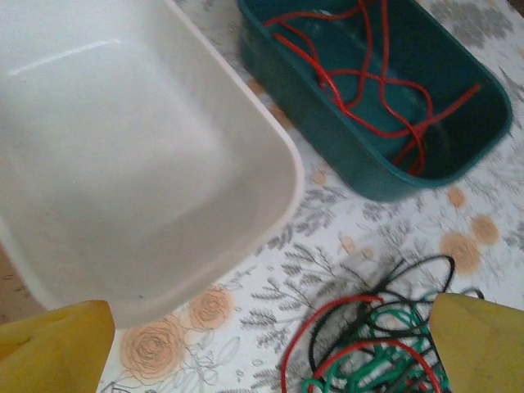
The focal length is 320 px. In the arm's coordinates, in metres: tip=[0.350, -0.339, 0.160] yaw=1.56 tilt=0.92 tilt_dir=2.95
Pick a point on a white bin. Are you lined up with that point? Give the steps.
White bin: pixel (123, 147)
Spot straight below the gripper: (224, 335)
Error right in the image ≈ -0.085 m
Error up in the image ≈ 0.135 m
Image right, in the arm's axes = (cos(yaw), sin(yaw)) = (cos(1.56), sin(1.56)) = (0.011, 1.000)
Image up, in the arm's axes = (-sin(yaw), cos(yaw)) = (-1.000, 0.011)
Move = error right × image right + error up × image up = -0.085 × (0.011, 1.000) + 0.135 × (-1.000, 0.011) = (-0.136, -0.084) m
Target = tip + move = (0.350, -0.339) + (-0.136, -0.084) = (0.214, -0.423) m
Length of the move = √((-0.136)² + (-0.084)²) = 0.160 m
Lined up (within 0.02 m)? 0.160 ≥ 0.02, so no
